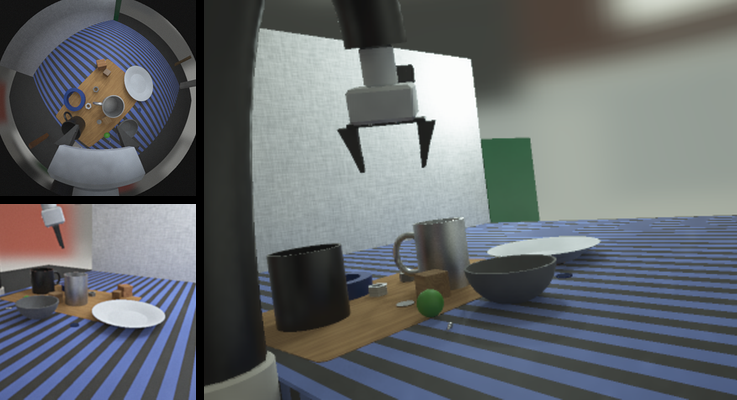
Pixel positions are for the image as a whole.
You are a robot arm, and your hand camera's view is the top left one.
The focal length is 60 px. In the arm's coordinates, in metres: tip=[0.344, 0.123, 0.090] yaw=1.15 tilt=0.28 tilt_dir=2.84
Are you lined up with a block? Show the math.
Block: pixel (106, 119)
Spot straight below the gripper: (99, 111)
Offset right in the image ~ 0.034 m
Offset up in the image ~ -0.029 m
Image right, in the arm's axes = (cos(yaw), sin(yaw)) = (cos(1.15), sin(1.15)) = (0.408, 0.913)
Image up, in the arm's axes = (-sin(yaw), cos(yaw)) = (-0.913, 0.408)
Move = offset right * image right + offset up * image up = 0.034 * (0.408, 0.913) + (-0.029) * (-0.913, 0.408) = (0.040, 0.019) m
New position = tip + move = (0.344, 0.123) + (0.040, 0.019) = (0.384, 0.142) m
Length of the move = sqrt(0.040**2 + 0.019**2) = 0.044 m
Lined up (within 0.02 m)? 0.044 >= 0.02, so no
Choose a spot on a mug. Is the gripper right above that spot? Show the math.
Mug: pixel (112, 106)
Spot straight below the gripper: (99, 111)
Offset right in the image ~ 0.061 m
Offset up in the image ~ 0.028 m
Image right, in the arm's axes = (cos(yaw), sin(yaw)) = (cos(1.15), sin(1.15)) = (0.408, 0.913)
Image up, in the arm's axes = (-sin(yaw), cos(yaw)) = (-0.913, 0.408)
Move = offset right * image right + offset up * image up = 0.061 * (0.408, 0.913) + 0.028 * (-0.913, 0.408) = (-0.001, 0.067) m
New position = tip + move = (0.344, 0.123) + (-0.001, 0.067) = (0.343, 0.190) m
Length of the move = sqrt((-0.001)**2 + 0.067**2) = 0.067 m
Lined up (within 0.02 m)? 0.067 >= 0.02, so no
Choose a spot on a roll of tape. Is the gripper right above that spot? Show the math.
Roll of tape: pixel (67, 97)
Spot straight below the gripper: (99, 111)
Offset right in the image ~ -0.156 m
Offset up in the image ~ 0.063 m
Image right, in the arm's axes = (cos(yaw), sin(yaw)) = (cos(1.15), sin(1.15)) = (0.408, 0.913)
Image up, in the arm's axes = (-sin(yaw), cos(yaw)) = (-0.913, 0.408)
Move = offset right * image right + offset up * image up = -0.156 * (0.408, 0.913) + 0.063 * (-0.913, 0.408) = (-0.121, -0.117) m
New position = tip + move = (0.344, 0.123) + (-0.121, -0.117) = (0.223, 0.006) m
Length of the move = sqrt((-0.121)**2 + (-0.117)**2) = 0.168 m
Lined up (within 0.02 m)? 0.168 >= 0.02, so no
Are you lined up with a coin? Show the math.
Coin: pixel (99, 121)
Spot straight below the gripper: (99, 111)
Offset right in the image ~ 0.002 m
Offset up in the image ~ -0.051 m
Image right, in the arm's axes = (cos(yaw), sin(yaw)) = (cos(1.15), sin(1.15)) = (0.408, 0.913)
Image up, in the arm's axes = (-sin(yaw), cos(yaw)) = (-0.913, 0.408)
Move = offset right * image right + offset up * image up = 0.002 * (0.408, 0.913) + (-0.051) * (-0.913, 0.408) = (0.047, -0.019) m
New position = tip + move = (0.344, 0.123) + (0.047, -0.019) = (0.391, 0.104) m
Length of the move = sqrt(0.047**2 + (-0.019)**2) = 0.051 m
Lined up (within 0.02 m)? 0.051 >= 0.02, so no
